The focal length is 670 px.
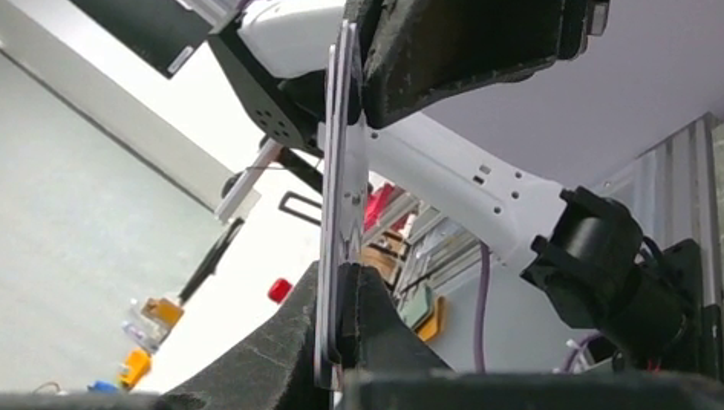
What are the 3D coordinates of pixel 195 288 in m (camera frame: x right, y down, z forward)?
(-0.778, 0.388, 3.122)

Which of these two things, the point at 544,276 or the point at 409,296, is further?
the point at 409,296

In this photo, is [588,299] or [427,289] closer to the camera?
[588,299]

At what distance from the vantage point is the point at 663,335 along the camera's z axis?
0.518 m

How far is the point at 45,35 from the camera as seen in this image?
328.2 centimetres

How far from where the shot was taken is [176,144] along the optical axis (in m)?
3.405

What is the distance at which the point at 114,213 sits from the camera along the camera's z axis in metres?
3.255

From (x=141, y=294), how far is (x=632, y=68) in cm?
278.8

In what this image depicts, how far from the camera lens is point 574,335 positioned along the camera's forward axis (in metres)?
0.664

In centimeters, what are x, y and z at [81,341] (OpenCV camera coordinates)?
(-119.8, 58.4, 286.3)

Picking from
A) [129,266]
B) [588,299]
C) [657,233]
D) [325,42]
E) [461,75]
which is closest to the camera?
[461,75]

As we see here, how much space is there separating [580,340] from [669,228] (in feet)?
0.463

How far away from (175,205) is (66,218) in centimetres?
53.0

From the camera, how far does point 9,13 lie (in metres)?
3.273

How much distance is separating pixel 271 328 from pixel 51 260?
320.3 centimetres

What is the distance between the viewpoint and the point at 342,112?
0.129 m

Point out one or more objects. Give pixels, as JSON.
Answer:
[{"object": "credit card", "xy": [335, 195]}]

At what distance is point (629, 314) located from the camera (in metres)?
0.511
